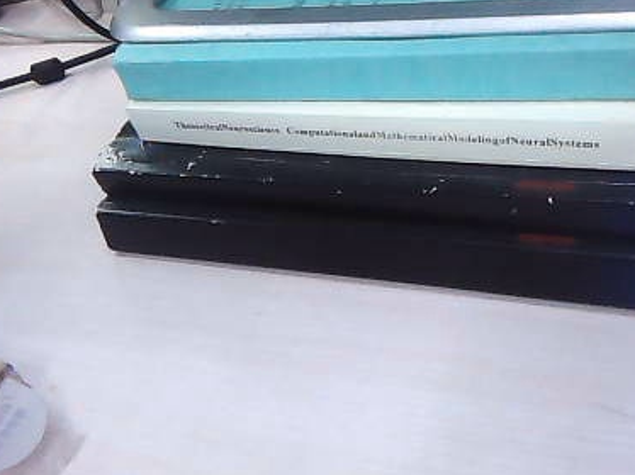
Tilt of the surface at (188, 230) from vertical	9°
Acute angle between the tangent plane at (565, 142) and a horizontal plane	78°
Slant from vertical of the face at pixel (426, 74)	4°
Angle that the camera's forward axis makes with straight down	49°
